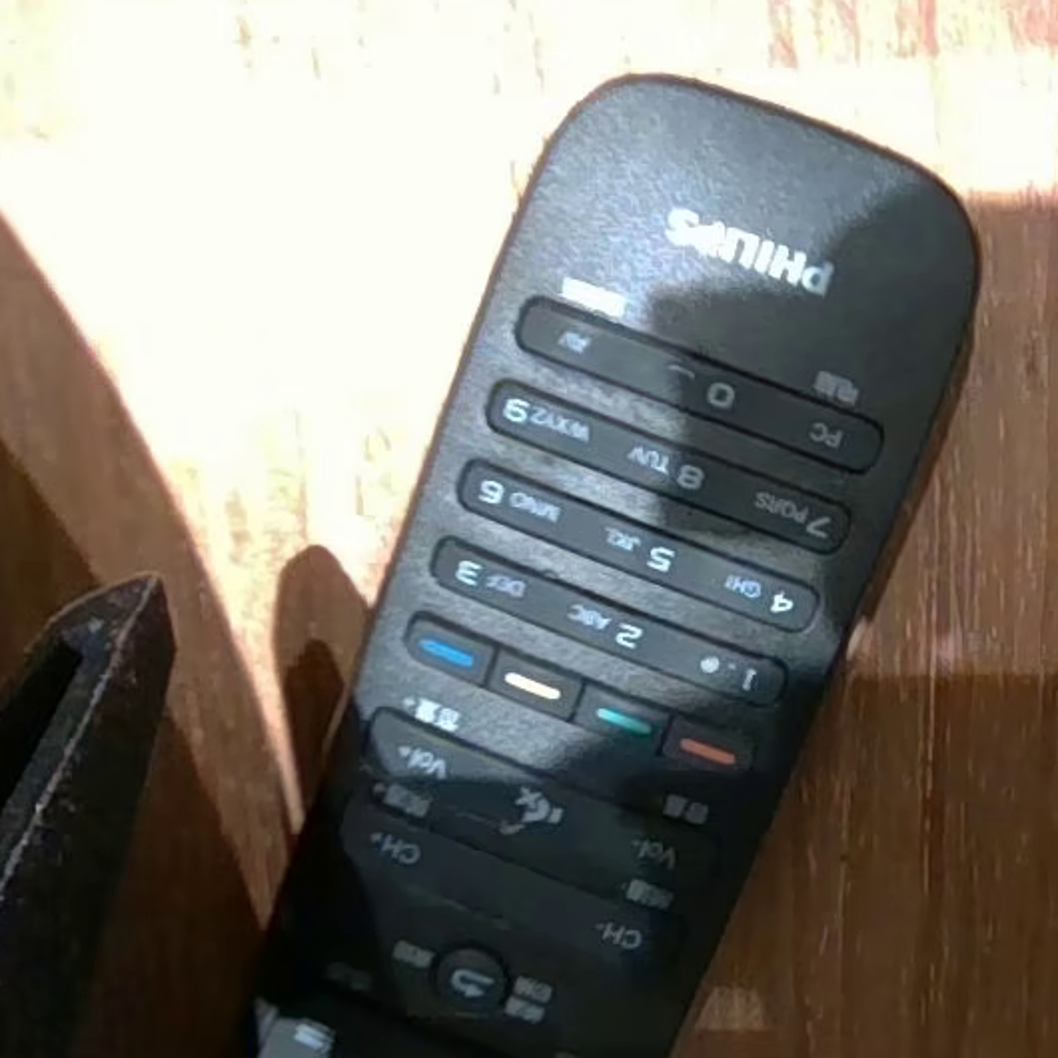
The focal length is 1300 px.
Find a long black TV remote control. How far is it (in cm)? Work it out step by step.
Pixel: (717, 352)
Edge pixels: (354, 683), (762, 835)
Size in pixels = sqrt((762 - 354)**2 + (835 - 683)**2) = 435 px
Physical size ~ 5.3 cm
Depth = focal length * physical size / size in pixels = 1300 * 5.3 / 435 = 15.8 cm
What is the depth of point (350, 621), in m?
0.173
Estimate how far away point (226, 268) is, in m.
0.164
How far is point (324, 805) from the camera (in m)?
0.164
